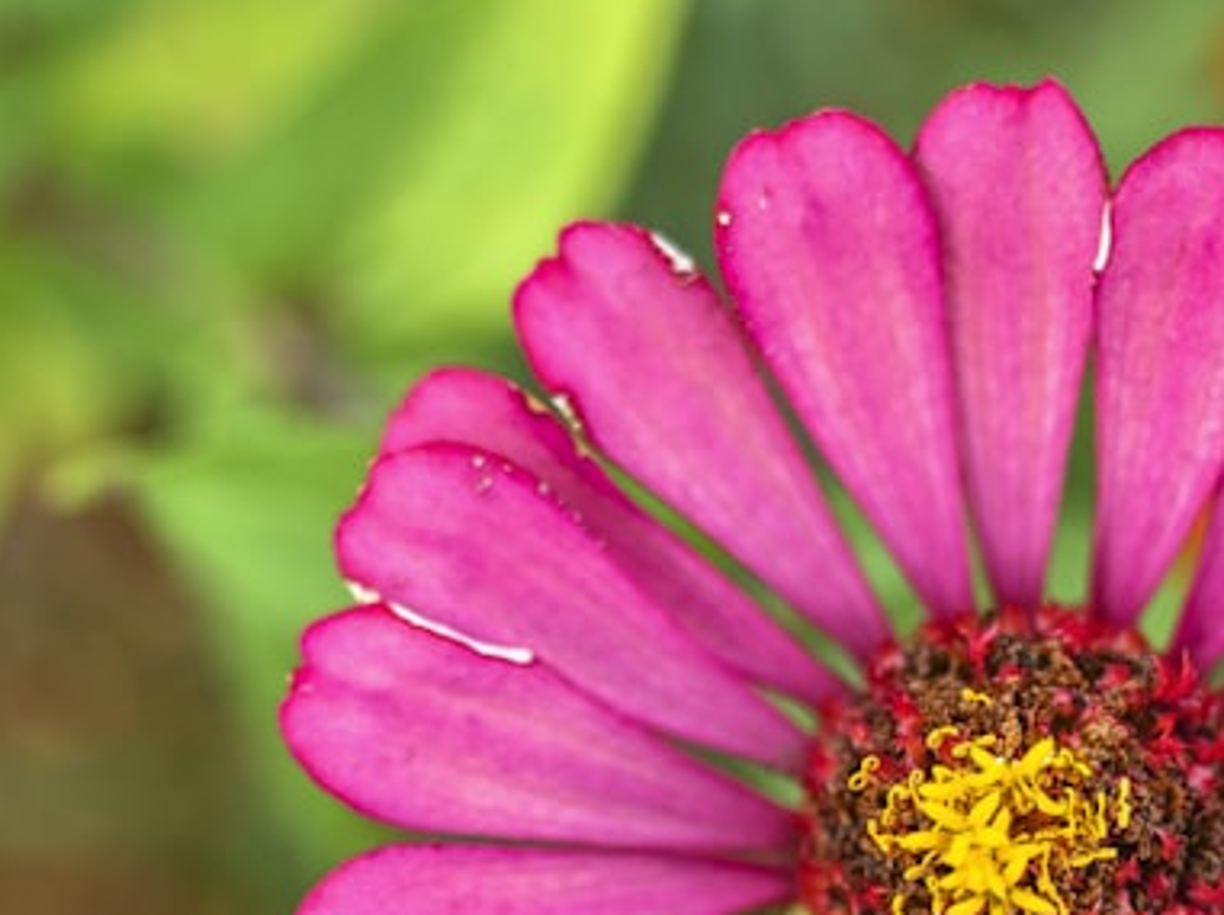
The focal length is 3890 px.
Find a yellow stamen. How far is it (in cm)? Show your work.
Pixel: (997, 836)
Edge pixels: (872, 833), (1113, 839)
Apparent size = sqrt((1113 - 872)^2 + (839 - 833)^2) = 241 px
Real size: about 1.2 cm
Distance = focal length * real size / apparent size = 3890 * 1.2 / 241 = 19.4 cm
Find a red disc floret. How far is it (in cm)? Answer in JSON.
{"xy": [1032, 852], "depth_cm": 18.9}
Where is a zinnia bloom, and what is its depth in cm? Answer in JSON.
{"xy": [1042, 845], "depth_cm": 18.9}
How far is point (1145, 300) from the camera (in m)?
0.176
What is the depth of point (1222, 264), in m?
0.172
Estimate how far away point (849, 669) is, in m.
0.202
